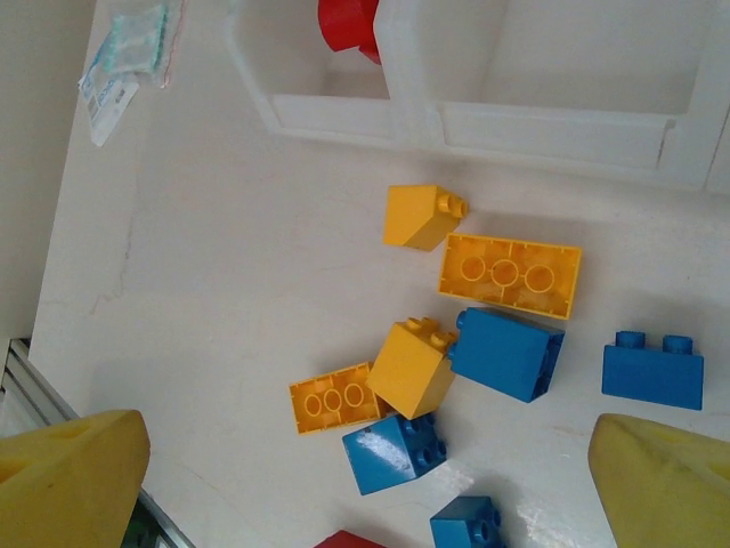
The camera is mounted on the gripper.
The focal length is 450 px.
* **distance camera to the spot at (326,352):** 29.6 cm
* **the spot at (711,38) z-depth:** 12.9 cm
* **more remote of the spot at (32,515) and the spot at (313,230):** the spot at (313,230)
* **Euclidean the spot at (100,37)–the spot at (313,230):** 43.3 cm
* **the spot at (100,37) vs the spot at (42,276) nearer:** the spot at (100,37)
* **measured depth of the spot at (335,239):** 29.8 cm
